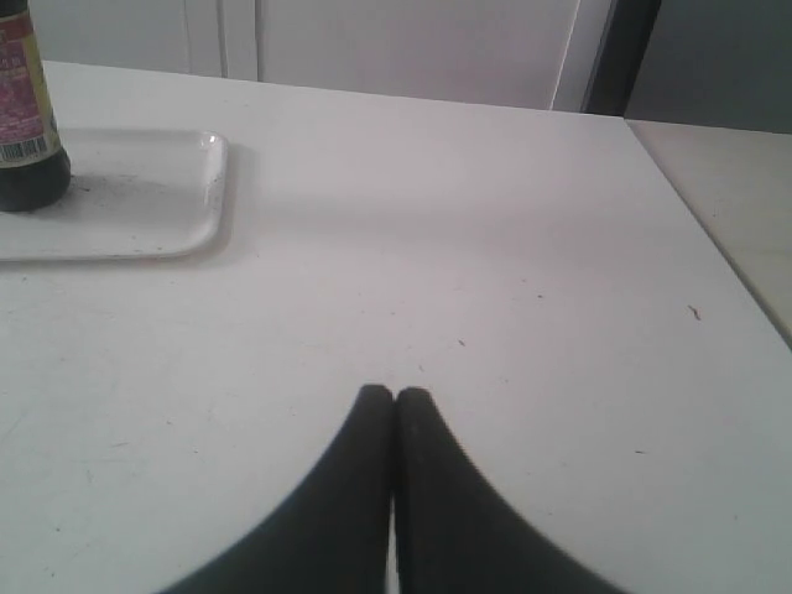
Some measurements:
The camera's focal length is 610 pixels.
Would the gripper have to move left or right to meet the bottle @ [34, 160]? left
How far ahead of the fingertips, along the approach axis, is the bottle @ [34, 160]? Looks like 31.6 cm.
